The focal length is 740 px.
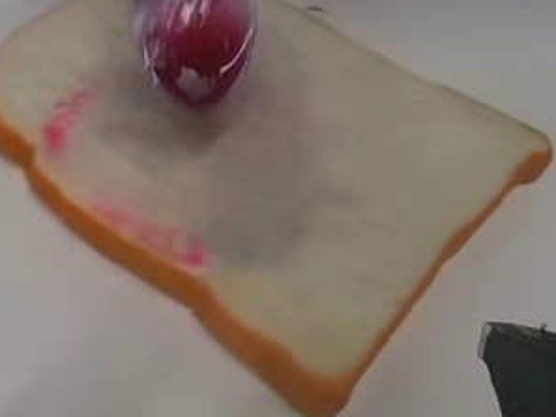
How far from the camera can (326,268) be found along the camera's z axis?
16.9 centimetres

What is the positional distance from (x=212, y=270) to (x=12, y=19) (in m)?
0.120

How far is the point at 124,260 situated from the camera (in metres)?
0.171

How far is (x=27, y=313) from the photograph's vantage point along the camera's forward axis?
0.527ft

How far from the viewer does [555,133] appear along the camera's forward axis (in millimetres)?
228

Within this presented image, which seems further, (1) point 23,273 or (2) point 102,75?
(2) point 102,75

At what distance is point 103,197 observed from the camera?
0.565ft

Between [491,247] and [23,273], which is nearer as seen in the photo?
[23,273]

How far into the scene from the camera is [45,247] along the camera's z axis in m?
0.174

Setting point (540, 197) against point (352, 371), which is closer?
point (352, 371)

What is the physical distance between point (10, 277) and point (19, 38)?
0.233 ft

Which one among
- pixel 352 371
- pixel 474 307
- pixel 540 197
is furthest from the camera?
pixel 540 197

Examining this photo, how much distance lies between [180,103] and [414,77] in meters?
0.067

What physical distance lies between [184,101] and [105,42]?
4.3 centimetres

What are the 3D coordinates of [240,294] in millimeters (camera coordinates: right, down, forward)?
(-8, 19, 160)

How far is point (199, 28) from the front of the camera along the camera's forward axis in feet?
0.531

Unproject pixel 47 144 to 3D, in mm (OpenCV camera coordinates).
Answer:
(-57, -16, 180)

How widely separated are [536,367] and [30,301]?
11.2 cm

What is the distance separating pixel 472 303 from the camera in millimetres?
183

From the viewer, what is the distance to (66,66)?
0.642 feet

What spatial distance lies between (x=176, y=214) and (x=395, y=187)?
55mm

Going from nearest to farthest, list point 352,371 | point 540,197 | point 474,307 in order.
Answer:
point 352,371, point 474,307, point 540,197

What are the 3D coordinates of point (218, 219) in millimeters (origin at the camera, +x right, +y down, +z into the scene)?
(-14, 3, 172)
